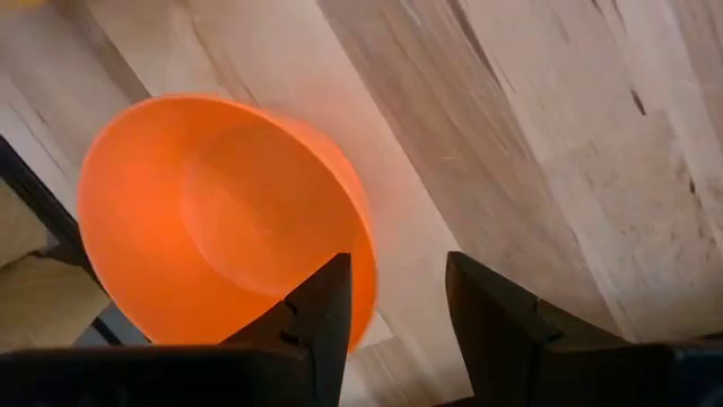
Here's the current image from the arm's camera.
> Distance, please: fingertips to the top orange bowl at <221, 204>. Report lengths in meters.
Approximately 0.108m
